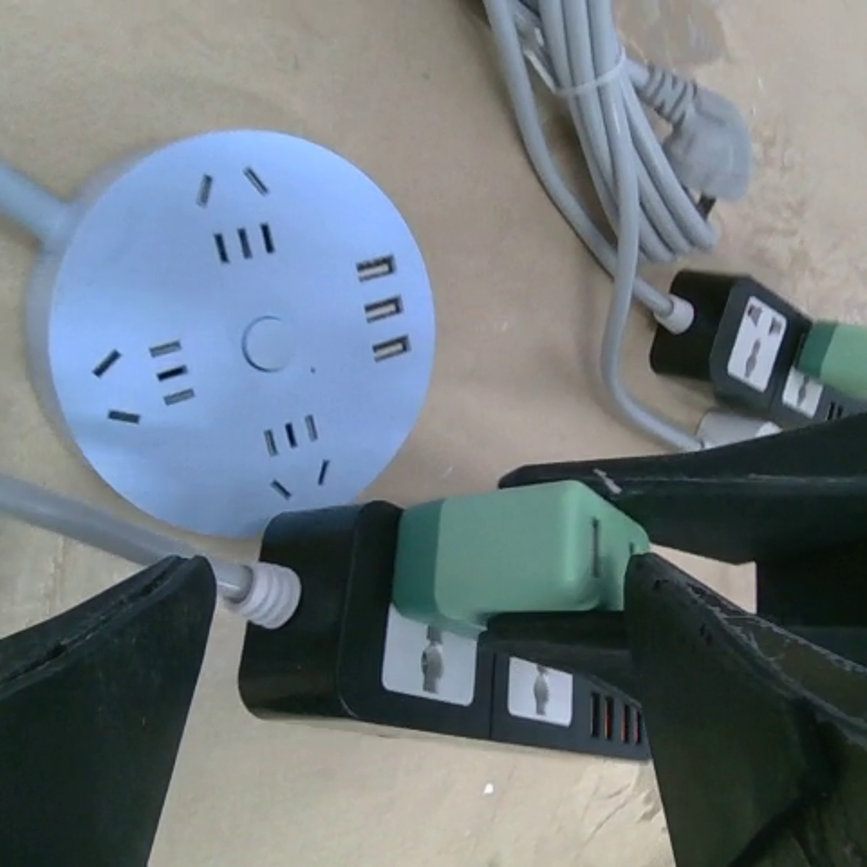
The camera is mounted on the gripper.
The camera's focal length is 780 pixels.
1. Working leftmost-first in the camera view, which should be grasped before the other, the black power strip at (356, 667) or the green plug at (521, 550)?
the black power strip
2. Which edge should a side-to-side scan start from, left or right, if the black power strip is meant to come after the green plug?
right
